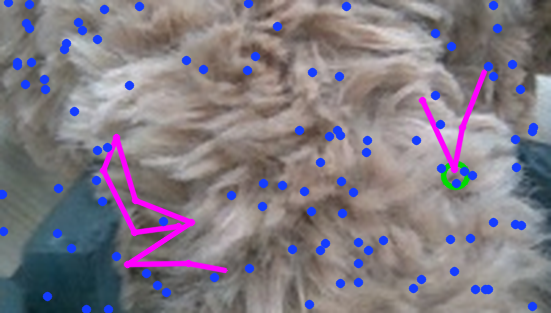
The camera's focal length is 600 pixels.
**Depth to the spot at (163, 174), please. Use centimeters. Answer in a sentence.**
That's 7.4 cm.

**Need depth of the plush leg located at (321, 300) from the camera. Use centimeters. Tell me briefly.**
Roughly 7.0 cm.

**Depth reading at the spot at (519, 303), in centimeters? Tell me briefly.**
7.6 cm or so.

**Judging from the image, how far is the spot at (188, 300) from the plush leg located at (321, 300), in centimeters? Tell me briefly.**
About 1.7 cm, straight-line.

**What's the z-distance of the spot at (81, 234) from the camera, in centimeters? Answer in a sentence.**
I'd estimate 7.2 cm.

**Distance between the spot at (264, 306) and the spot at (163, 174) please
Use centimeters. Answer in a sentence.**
It's about 2.0 cm.

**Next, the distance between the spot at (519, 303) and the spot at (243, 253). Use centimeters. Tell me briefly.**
3.6 cm

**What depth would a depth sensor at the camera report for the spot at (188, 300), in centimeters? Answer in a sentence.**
That's 7.3 cm.

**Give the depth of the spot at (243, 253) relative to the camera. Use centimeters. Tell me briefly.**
Approximately 7.2 cm.

